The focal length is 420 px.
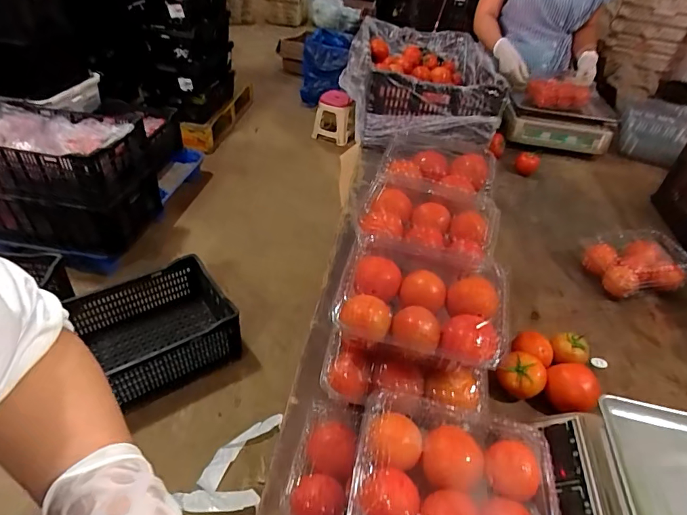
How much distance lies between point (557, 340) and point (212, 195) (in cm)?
175.3

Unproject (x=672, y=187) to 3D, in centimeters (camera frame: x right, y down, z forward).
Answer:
(86.5, -18.4, 109.6)

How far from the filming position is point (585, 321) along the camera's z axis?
79.8cm

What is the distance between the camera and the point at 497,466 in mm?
437

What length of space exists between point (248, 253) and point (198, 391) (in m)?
0.689

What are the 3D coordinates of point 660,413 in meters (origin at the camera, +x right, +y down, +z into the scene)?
(0.390, 0.192, 0.509)

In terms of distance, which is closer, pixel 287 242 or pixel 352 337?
pixel 352 337

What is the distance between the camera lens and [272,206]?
6.883 ft

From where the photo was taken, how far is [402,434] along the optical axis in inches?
17.69

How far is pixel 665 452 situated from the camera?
0.482 m

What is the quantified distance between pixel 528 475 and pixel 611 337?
0.459 metres

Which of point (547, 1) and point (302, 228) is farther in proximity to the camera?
point (302, 228)

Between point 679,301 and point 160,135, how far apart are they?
207.9cm

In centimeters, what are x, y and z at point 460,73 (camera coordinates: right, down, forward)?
(40.1, -63.0, 145.4)

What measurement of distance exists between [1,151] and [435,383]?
1559mm

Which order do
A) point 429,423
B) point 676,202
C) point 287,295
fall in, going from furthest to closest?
point 287,295
point 676,202
point 429,423

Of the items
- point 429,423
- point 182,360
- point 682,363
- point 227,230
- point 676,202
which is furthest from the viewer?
point 227,230

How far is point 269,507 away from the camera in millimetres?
502

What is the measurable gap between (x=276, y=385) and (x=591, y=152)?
1252 mm

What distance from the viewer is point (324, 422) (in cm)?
54.2

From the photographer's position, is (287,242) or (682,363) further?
(287,242)

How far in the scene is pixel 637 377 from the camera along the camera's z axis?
0.704 m

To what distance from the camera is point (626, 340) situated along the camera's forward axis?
0.761m
